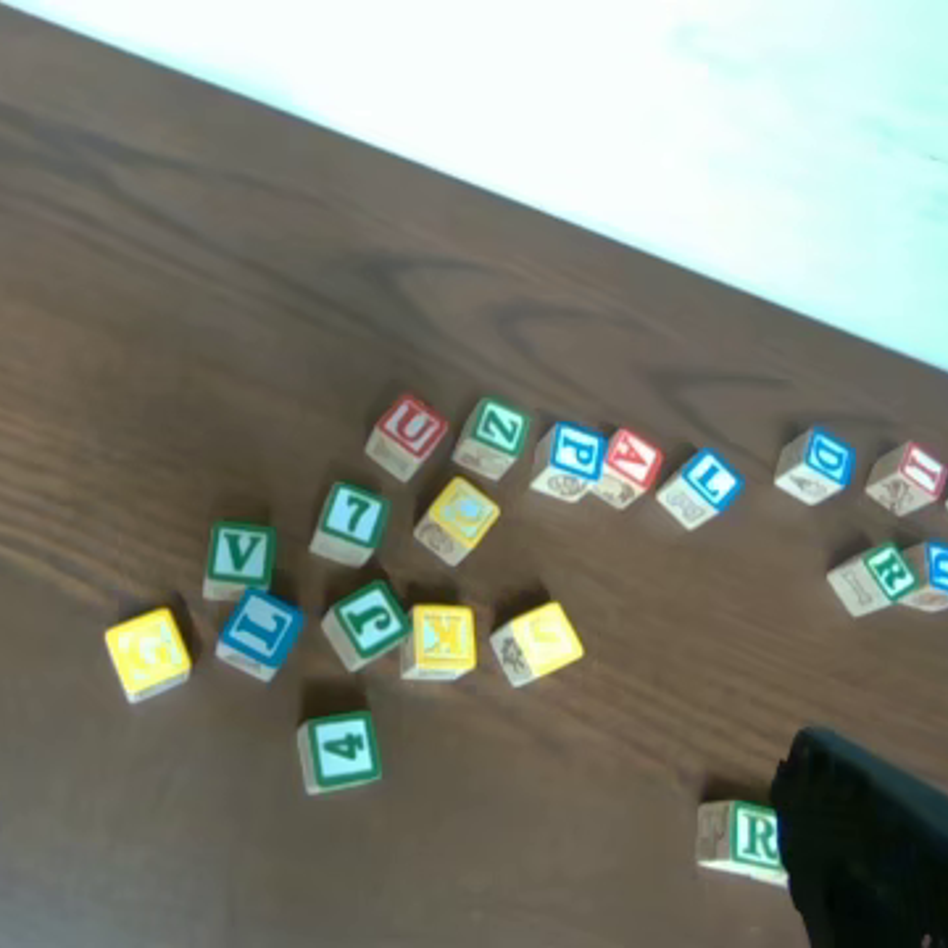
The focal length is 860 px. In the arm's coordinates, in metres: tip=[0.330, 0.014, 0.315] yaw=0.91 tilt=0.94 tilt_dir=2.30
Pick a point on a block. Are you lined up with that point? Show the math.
Block: at (146, 643)
Spot straight below the gripper: (193, 863)
Error right in the image ≈ -0.032 m
Error up in the image ≈ 0.088 m
Image right, in the arm's axes = (cos(yaw), sin(yaw)) = (cos(0.91), sin(0.91)) = (0.614, 0.790)
Image up, in the arm's axes = (-sin(yaw), cos(yaw)) = (-0.790, 0.614)
Move = error right × image right + error up × image up = -0.032 × (0.614, 0.790) + 0.088 × (-0.790, 0.614) = (-0.089, 0.029) m
New position = tip + move = (0.330, 0.014) + (-0.089, 0.029) = (0.241, 0.043) m
Length of the move = √((-0.089)² + 0.029²) = 0.094 m
Lined up (within 0.02 m)? 0.094 ≥ 0.02, so no
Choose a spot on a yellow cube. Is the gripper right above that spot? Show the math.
Yellow cube: at (438, 649)
Spot straight below the gripper: (193, 863)
Error right in the image ≈ 0.105 m
Error up in the image ≈ 0.095 m
Image right, in the arm's axes = (cos(yaw), sin(yaw)) = (cos(0.91), sin(0.91)) = (0.614, 0.790)
Image up, in the arm's axes = (-sin(yaw), cos(yaw)) = (-0.790, 0.614)
Move = error right × image right + error up × image up = 0.105 × (0.614, 0.790) + 0.095 × (-0.790, 0.614) = (-0.011, 0.141) m
New position = tip + move = (0.330, 0.014) + (-0.011, 0.141) = (0.319, 0.155) m
Length of the move = √((-0.011)² + 0.141²) = 0.141 m
Lined up (within 0.02 m)? 0.141 ≥ 0.02, so no
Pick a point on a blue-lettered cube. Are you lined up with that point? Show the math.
Blue-lettered cube: at (696, 496)
Spot straight below the gripper: (193, 863)
Error right in the image ≈ 0.260 m
Error up in the image ≈ 0.193 m
Image right, in the arm's axes = (cos(yaw), sin(yaw)) = (cos(0.91), sin(0.91)) = (0.614, 0.790)
Image up, in the arm's axes = (-sin(yaw), cos(yaw)) = (-0.790, 0.614)
Move = error right × image right + error up × image up = 0.260 × (0.614, 0.790) + 0.193 × (-0.790, 0.614) = (0.007, 0.324) m
New position = tip + move = (0.330, 0.014) + (0.007, 0.324) = (0.337, 0.338) m
Length of the move = √(0.007² + 0.324²) = 0.324 m
Lined up (within 0.02 m)? 0.324 ≥ 0.02, so no
